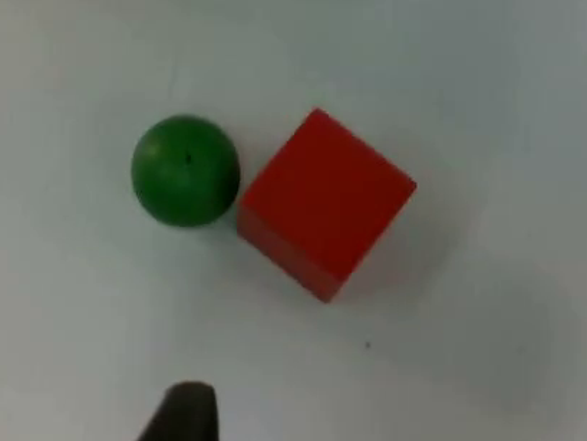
What's the camera depth reading for the red cube at x=326, y=201? Give it in centimetres. A rough figure will do. 33
How far is the green ball at x=185, y=171 from where the picture was taken? Give it in centimetres. A rough figure will do. 33
From the camera, how far is the spot at pixel x=389, y=388? Give it in centimetres. A rough figure will do. 36
Tell me the distance from the camera to the spot at pixel x=10, y=138. Give it in centimetres. A rough figure will do. 37
